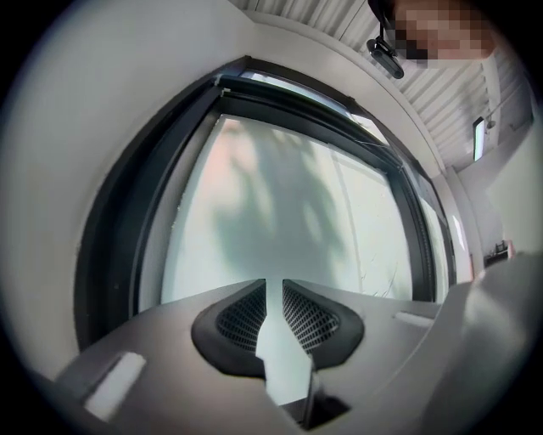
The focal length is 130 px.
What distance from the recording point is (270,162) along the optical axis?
0.998ft

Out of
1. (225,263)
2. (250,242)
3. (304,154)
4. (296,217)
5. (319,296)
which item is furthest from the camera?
(304,154)

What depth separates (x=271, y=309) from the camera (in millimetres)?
188

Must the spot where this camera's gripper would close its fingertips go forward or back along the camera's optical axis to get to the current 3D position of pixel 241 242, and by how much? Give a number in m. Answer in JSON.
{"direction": "forward", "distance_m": 0.105}

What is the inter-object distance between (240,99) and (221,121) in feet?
0.276

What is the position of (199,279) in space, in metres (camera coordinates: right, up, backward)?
(-0.114, -0.098, -0.173)

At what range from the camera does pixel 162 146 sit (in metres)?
0.138

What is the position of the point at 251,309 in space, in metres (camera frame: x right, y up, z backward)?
(-0.016, -0.071, -0.085)

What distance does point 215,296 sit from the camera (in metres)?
0.073

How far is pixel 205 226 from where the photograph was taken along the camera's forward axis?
0.674 feet

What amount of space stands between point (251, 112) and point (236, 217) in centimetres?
33.4

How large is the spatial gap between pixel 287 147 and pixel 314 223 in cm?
23.4

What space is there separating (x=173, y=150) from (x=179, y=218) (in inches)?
4.42

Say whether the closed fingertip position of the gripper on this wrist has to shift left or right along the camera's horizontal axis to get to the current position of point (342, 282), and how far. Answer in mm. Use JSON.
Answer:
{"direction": "right", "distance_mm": 147}

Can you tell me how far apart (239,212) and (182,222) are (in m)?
0.103

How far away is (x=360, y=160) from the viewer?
0.484m

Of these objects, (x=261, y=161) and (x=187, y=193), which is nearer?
(x=187, y=193)

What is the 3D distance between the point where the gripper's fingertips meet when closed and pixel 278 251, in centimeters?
12.1

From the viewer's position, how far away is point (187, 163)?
0.195 meters

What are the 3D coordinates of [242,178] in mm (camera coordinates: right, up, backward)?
(-66, 80, -262)

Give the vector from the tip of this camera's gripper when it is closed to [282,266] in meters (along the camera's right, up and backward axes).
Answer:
(0.008, -0.037, -0.112)

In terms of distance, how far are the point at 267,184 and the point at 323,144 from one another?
0.318 m

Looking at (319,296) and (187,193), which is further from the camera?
(187,193)

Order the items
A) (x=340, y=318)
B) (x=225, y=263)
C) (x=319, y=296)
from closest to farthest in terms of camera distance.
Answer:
1. (x=340, y=318)
2. (x=319, y=296)
3. (x=225, y=263)

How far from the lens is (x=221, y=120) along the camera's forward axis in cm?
31.4

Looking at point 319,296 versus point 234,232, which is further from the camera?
point 234,232

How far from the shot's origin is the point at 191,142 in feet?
0.591
